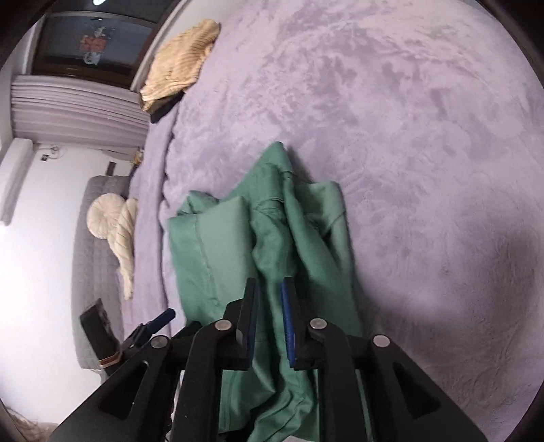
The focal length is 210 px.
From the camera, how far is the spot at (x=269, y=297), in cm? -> 15.1
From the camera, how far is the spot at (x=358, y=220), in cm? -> 14.8
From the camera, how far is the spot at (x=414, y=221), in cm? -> 11.3
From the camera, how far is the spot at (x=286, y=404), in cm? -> 12.9
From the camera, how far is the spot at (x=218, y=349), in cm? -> 6.6
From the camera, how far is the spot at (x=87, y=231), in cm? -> 123.1
